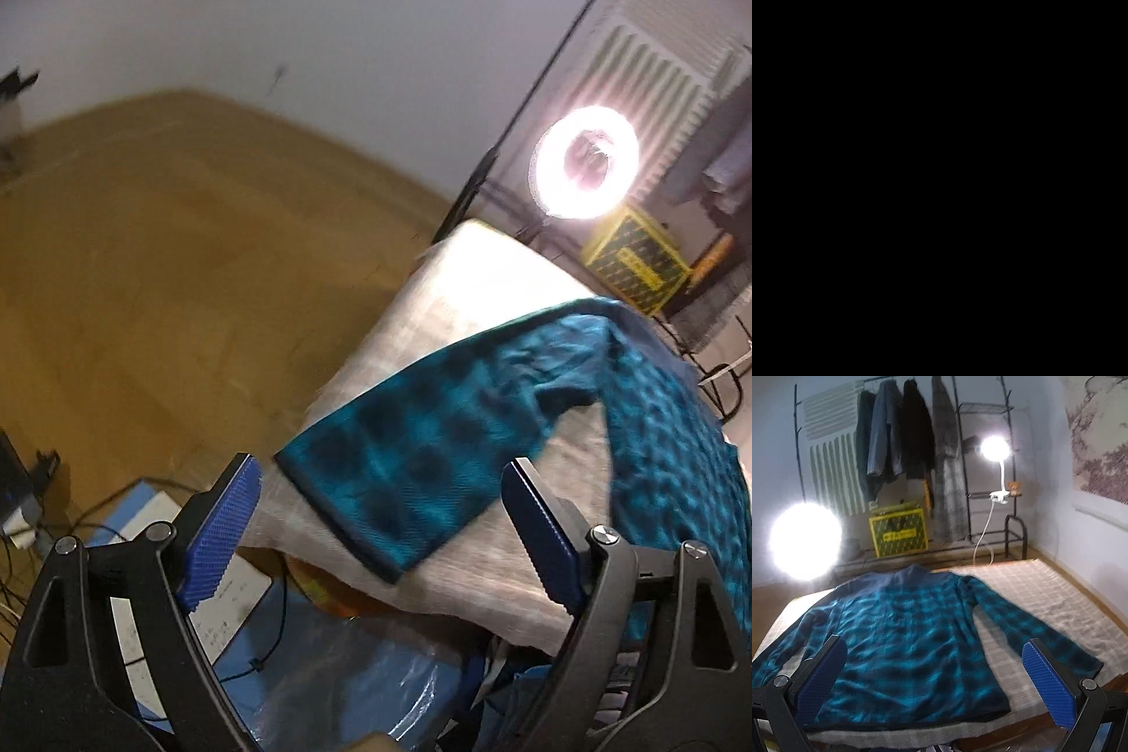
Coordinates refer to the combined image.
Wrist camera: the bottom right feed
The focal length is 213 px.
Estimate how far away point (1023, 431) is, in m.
1.305
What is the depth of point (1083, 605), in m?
0.466
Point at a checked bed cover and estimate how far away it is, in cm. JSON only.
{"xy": [1062, 608], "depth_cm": 47.5}
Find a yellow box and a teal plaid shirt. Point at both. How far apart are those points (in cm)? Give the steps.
Yellow box: pixel (899, 534), depth ~ 131.4 cm
Teal plaid shirt: pixel (911, 646), depth ~ 51.6 cm
Gap in the image plane ~ 46.2 cm
Depth gap = 131.4 - 51.6 = 79.8 cm
Straight-line distance = sqrt(gap in the image plane**2 + depth gap**2) = sqrt(46.2**2 + 79.8**2) = 92.2 cm
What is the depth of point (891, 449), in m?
0.911
